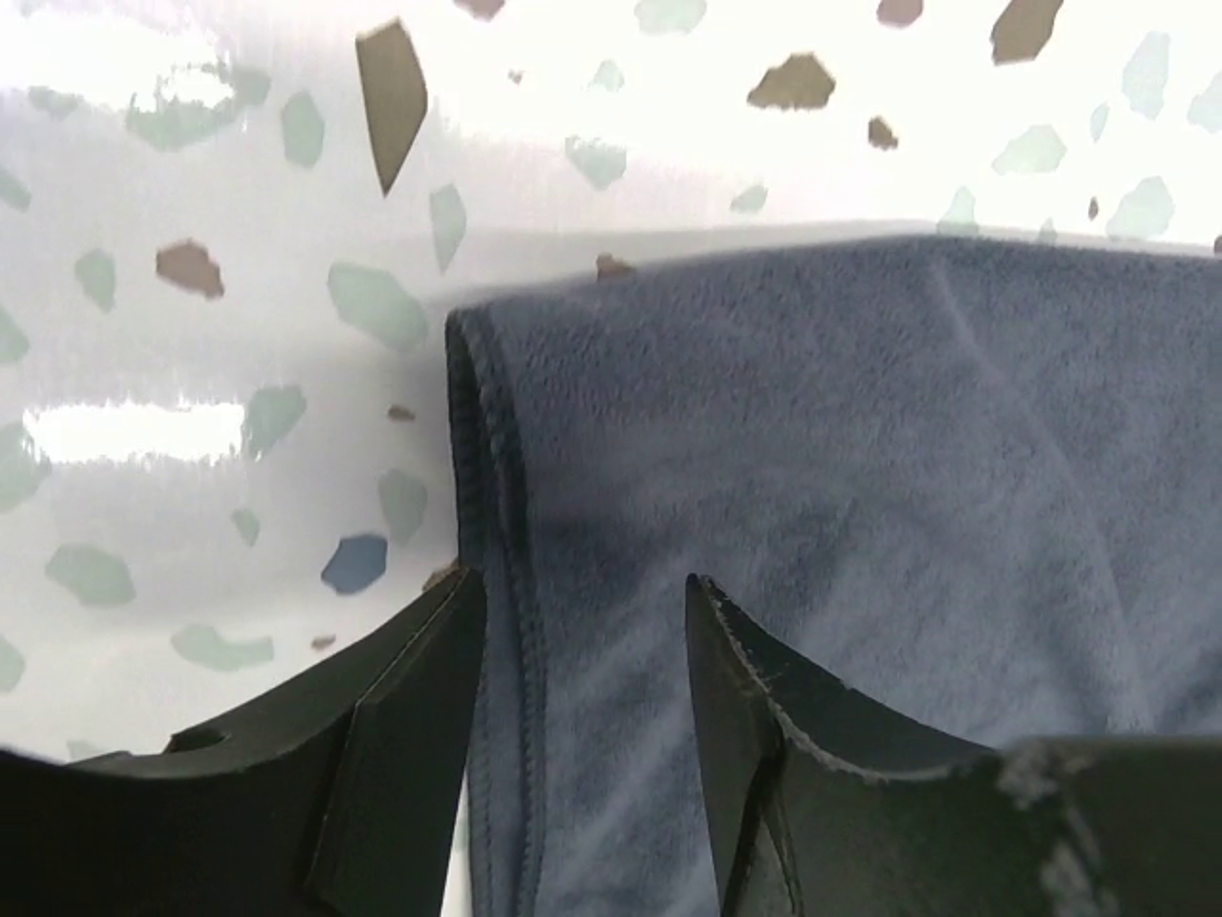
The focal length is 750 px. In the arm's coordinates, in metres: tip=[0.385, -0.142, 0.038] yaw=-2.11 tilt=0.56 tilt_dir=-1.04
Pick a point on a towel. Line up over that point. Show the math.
Towel: pixel (951, 520)
Where the gripper would land: (560, 544)
Gap right in the picture ≈ 0.101 m
Gap up in the picture ≈ -0.005 m, after correcting for the viewing angle (in raw pixels, the point is above the landing spot)
Picture right, in the arm's axes = (cos(yaw), sin(yaw)) = (cos(-2.11), sin(-2.11)) = (-0.513, -0.858)
Picture up, in the arm's axes = (-sin(yaw), cos(yaw)) = (0.858, -0.513)
Move = gap right * picture right + gap up * picture up = 0.101 * (-0.513, -0.858) + (-0.005) * (0.858, -0.513) = (-0.056, -0.084) m
Target = tip + move = (0.385, -0.142) + (-0.056, -0.084) = (0.329, -0.226) m
Length of the move = sqrt((-0.056)^2 + (-0.084)^2) = 0.101 m
Lined up before the move (within 0.02 m)? 0.101 >= 0.02, so no
